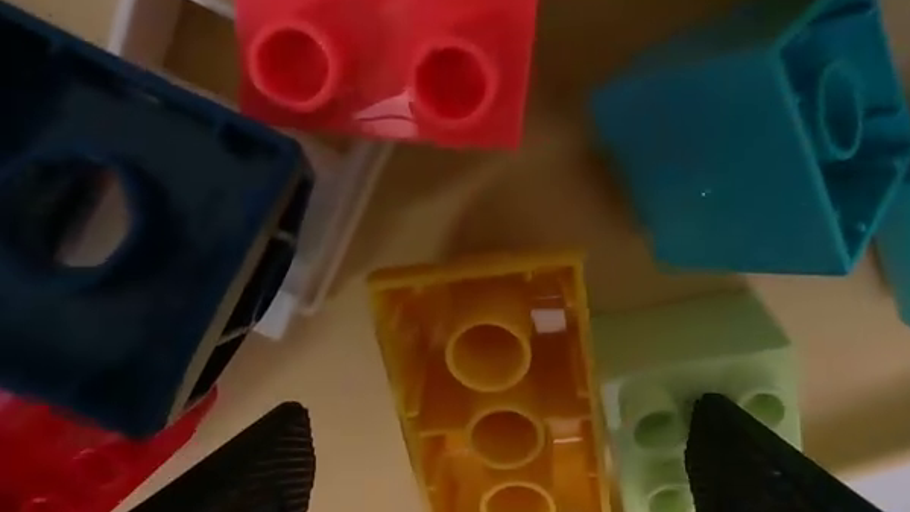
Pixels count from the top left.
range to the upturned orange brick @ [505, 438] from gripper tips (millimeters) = 7
